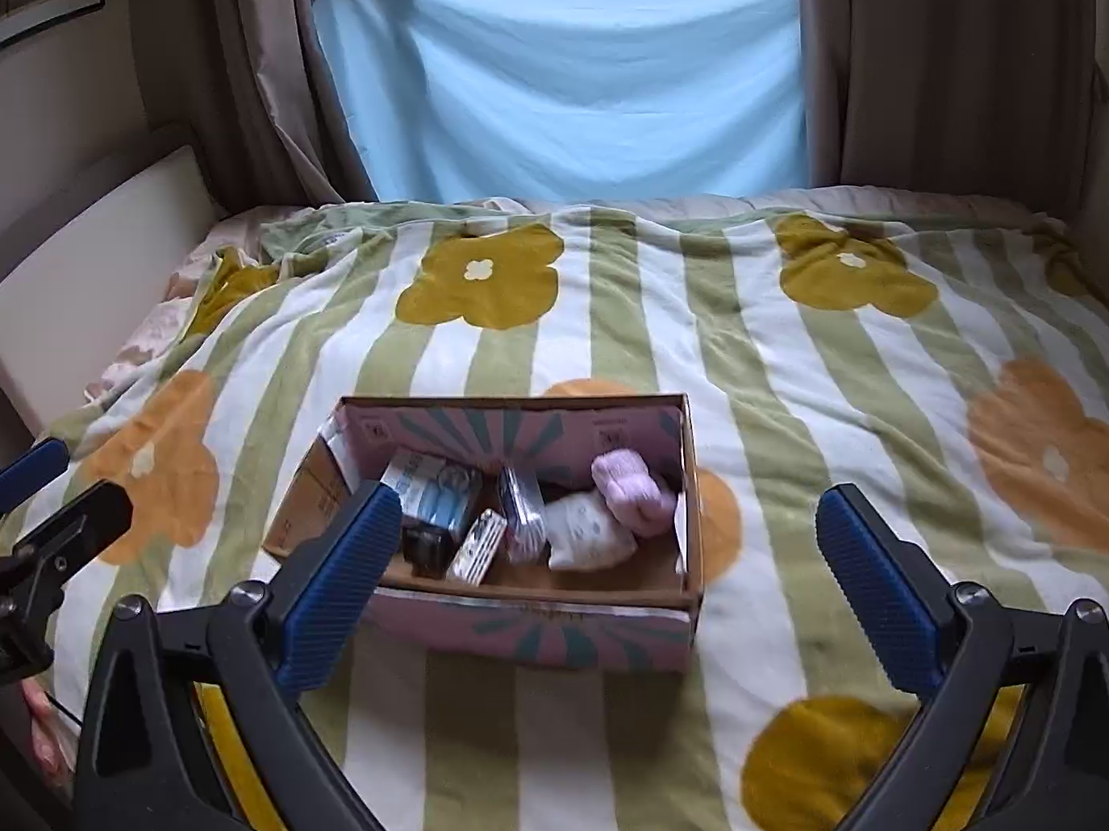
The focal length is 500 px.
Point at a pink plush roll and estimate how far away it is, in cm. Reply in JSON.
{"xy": [638, 501], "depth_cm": 34.6}
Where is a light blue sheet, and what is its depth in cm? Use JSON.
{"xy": [615, 64], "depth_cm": 93.7}
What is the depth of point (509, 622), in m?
0.28
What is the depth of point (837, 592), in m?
0.30
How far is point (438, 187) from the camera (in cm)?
112.0
